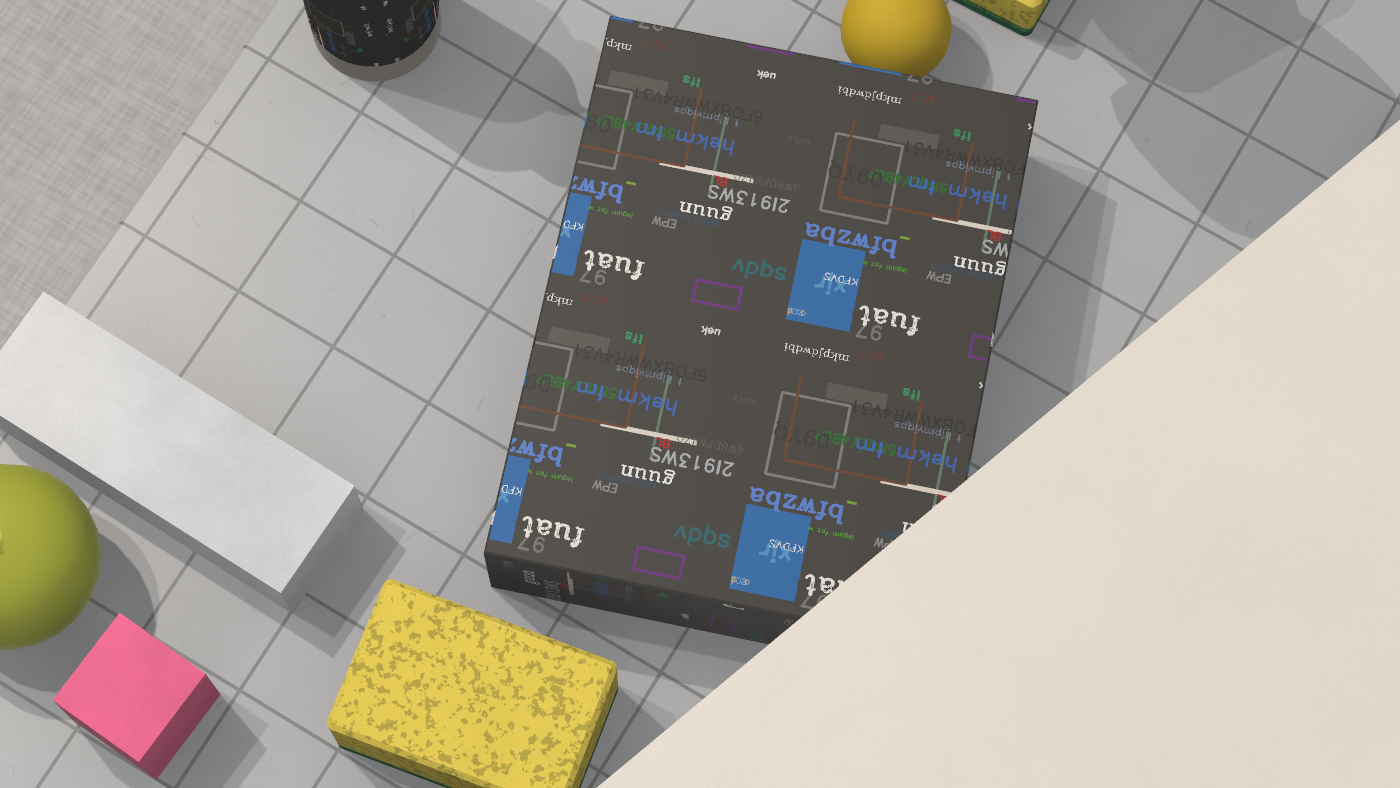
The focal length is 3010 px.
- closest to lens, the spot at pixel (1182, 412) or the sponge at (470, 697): spot at pixel (1182, 412)
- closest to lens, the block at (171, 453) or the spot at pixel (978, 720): spot at pixel (978, 720)
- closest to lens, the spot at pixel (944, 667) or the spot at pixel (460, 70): spot at pixel (944, 667)
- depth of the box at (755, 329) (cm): 109.3
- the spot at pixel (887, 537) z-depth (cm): 107.1
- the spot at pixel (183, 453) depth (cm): 109.8
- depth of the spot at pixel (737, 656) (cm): 111.3
